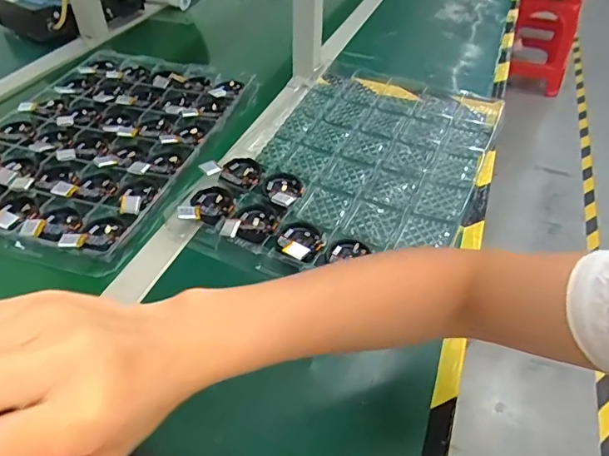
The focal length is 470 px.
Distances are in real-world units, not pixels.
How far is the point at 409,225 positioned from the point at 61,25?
75.9cm

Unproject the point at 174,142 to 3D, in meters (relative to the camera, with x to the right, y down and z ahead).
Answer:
(-0.177, -0.116, 0.640)

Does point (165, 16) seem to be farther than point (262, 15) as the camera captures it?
No

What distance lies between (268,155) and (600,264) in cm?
44.6

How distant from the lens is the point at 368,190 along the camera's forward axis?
1.885 feet

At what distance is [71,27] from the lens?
0.895 m

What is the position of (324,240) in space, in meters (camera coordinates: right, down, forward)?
(0.022, 0.014, 0.524)

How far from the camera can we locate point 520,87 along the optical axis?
2195mm

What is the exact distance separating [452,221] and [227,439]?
0.331 metres

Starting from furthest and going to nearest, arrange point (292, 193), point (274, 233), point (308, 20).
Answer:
point (308, 20)
point (292, 193)
point (274, 233)

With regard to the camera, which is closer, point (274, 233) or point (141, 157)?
point (274, 233)

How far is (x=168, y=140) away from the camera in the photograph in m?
0.640

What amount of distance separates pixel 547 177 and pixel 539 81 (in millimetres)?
700

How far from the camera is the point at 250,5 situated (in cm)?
124.2

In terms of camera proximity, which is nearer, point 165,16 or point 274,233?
point 274,233

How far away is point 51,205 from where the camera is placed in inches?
21.96

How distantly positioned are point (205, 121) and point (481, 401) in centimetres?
92.5

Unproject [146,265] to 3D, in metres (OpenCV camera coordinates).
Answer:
(-0.170, 0.040, 0.503)

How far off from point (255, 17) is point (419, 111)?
29.63 inches

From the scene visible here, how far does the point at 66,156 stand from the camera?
61.5 cm

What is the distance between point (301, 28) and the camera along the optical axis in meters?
0.741

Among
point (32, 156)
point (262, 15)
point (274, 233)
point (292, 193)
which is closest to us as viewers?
point (274, 233)

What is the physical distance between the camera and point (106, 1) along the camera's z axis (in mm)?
913
